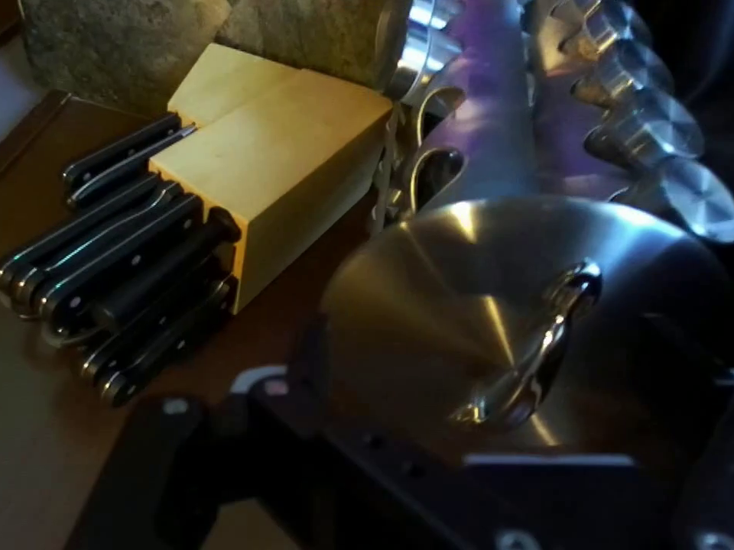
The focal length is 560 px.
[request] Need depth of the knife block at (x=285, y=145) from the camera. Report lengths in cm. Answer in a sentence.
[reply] From where the picture was taken, the knife block at (x=285, y=145) is about 45.0 cm away.
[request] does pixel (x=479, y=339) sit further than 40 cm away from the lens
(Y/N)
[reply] N
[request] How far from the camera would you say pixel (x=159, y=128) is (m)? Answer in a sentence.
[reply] From where the picture was taken, pixel (x=159, y=128) is about 0.433 m away.
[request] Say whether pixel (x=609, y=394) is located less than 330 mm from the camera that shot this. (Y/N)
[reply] Y
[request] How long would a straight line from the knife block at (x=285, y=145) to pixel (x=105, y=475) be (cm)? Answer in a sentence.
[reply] The Euclidean distance from the knife block at (x=285, y=145) to pixel (x=105, y=475) measures 38.6 cm.
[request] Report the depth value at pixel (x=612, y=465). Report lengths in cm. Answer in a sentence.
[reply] The range from the camera to pixel (x=612, y=465) is 9.5 cm.
